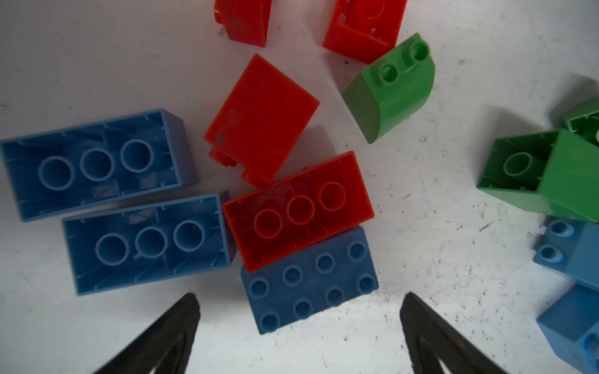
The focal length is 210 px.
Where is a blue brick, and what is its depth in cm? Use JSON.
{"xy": [327, 273], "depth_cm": 10.2}
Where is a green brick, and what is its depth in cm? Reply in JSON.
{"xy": [390, 90], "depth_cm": 9.3}
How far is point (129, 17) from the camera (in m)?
0.11
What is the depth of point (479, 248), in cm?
13.3
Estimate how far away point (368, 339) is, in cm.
12.8
